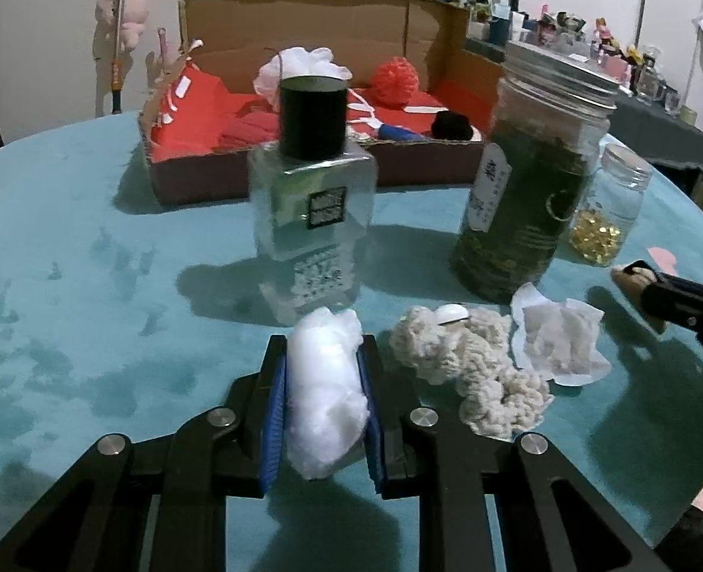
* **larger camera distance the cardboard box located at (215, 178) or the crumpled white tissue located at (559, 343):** the cardboard box
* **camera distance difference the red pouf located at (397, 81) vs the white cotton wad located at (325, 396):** 27.3 centimeters
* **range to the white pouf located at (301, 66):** 31.1 centimeters
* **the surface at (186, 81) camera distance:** 31.4 centimeters
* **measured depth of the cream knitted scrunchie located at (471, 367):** 12.8 centimeters
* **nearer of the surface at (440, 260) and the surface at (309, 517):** the surface at (309, 517)
